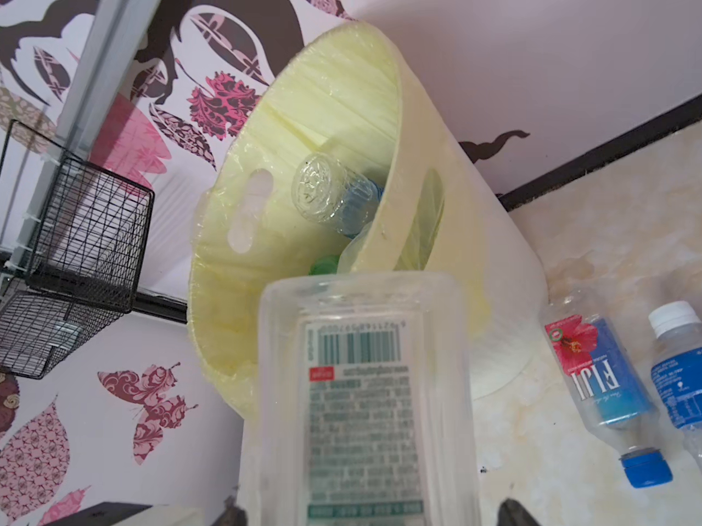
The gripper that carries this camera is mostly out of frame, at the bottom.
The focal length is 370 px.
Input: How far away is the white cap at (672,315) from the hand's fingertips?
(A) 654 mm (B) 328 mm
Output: (B)
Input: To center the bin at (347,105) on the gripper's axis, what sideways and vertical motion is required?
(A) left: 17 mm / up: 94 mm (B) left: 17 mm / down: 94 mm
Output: (A)
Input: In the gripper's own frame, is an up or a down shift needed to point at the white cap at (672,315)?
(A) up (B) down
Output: (B)
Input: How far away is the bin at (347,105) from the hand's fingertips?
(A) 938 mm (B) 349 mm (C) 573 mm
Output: (B)
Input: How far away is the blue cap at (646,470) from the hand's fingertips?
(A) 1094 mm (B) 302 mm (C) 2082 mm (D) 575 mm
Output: (B)
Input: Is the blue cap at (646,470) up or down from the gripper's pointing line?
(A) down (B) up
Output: (A)
